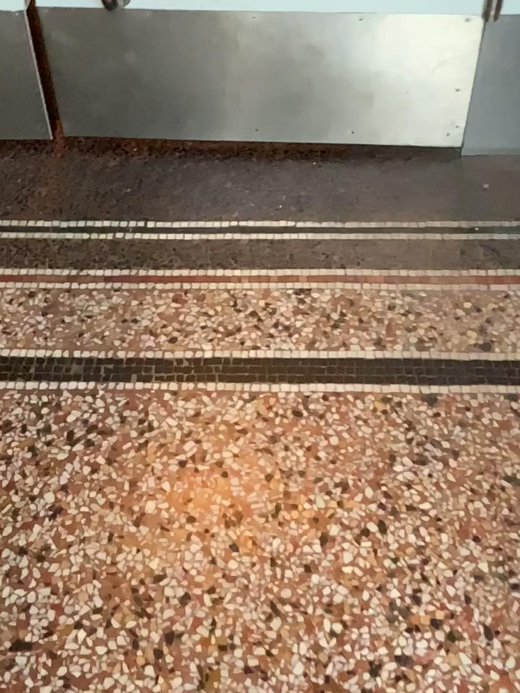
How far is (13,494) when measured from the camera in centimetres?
149

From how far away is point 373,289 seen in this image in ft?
5.77

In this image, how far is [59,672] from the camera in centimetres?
132

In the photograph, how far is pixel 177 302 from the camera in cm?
175

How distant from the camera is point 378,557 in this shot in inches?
55.9

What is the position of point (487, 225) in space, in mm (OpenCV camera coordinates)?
(441, -235, 1863)

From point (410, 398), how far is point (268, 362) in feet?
0.80

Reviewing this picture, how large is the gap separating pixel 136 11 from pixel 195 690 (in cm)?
118

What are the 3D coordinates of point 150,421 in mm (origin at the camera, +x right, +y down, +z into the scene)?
(-177, 121, 1577)

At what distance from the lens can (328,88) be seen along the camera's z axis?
1892mm

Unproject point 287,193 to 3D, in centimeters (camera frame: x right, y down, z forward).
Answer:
(6, -31, 193)

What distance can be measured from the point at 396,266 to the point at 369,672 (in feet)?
2.50

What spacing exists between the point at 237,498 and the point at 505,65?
0.98 metres

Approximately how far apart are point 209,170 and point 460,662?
3.58 feet

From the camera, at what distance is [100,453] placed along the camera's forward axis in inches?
60.6

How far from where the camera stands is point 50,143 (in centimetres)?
201

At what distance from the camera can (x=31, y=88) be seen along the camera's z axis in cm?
192
